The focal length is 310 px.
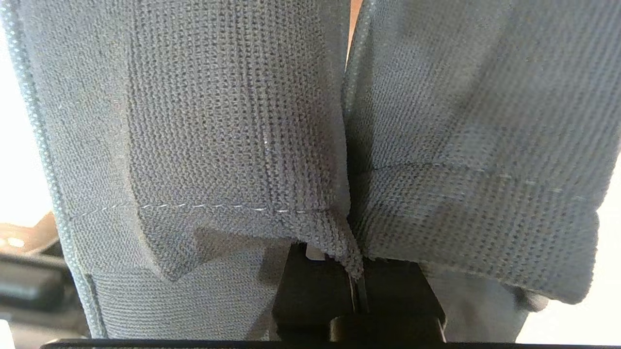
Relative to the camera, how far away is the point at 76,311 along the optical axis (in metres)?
0.32

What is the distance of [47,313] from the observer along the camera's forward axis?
1.013 ft

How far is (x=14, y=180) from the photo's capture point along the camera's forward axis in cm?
50.4

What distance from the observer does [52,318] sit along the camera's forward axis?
30.8cm
